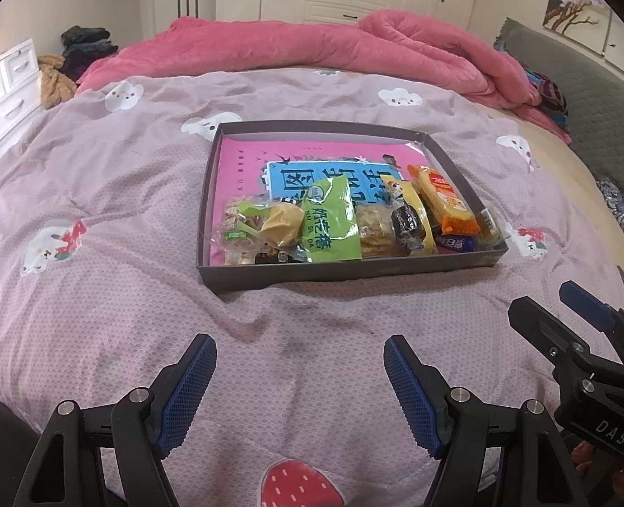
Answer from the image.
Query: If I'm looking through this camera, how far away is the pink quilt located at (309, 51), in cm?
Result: The estimated depth of the pink quilt located at (309, 51) from the camera is 61.3 cm.
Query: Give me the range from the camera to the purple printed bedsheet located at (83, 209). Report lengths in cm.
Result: Relative to the camera, the purple printed bedsheet located at (83, 209) sits at a depth of 24.5 cm.
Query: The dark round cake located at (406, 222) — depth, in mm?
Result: Along the camera's viewing axis, the dark round cake located at (406, 222) is 228 mm out.
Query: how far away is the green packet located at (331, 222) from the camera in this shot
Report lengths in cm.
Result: The camera is separated from the green packet located at (331, 222) by 21.6 cm.
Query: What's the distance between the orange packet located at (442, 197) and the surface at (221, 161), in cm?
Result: From the orange packet located at (442, 197) to the surface at (221, 161) it is 24.5 cm.
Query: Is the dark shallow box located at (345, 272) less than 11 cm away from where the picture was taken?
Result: no
